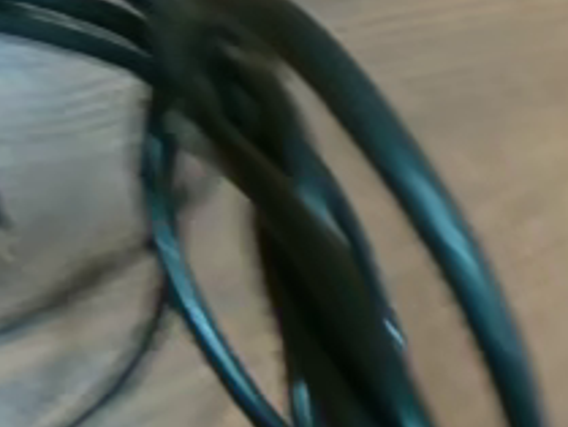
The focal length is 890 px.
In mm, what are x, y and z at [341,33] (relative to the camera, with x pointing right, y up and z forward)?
(21, 61, 311)

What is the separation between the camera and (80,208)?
27.3 cm

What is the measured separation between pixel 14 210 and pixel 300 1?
0.11 metres

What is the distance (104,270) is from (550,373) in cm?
18.9

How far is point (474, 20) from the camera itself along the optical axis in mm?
338

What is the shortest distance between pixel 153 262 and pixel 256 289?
0.03m

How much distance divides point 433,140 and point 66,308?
14.1 cm

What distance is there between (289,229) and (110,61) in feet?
0.62

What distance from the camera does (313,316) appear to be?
0.319 ft

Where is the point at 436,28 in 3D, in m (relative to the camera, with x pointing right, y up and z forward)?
(0.057, 0.069, 0.330)

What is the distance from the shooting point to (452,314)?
1.097ft

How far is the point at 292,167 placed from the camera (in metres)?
0.10

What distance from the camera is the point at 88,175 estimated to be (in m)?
0.27

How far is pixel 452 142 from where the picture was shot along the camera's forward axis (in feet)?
1.10

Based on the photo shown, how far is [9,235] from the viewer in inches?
10.43

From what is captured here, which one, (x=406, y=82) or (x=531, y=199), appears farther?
(x=531, y=199)

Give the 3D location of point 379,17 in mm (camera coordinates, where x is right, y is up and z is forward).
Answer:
(34, 69, 318)

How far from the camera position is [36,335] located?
26.8 centimetres

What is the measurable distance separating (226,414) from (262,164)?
0.673 ft
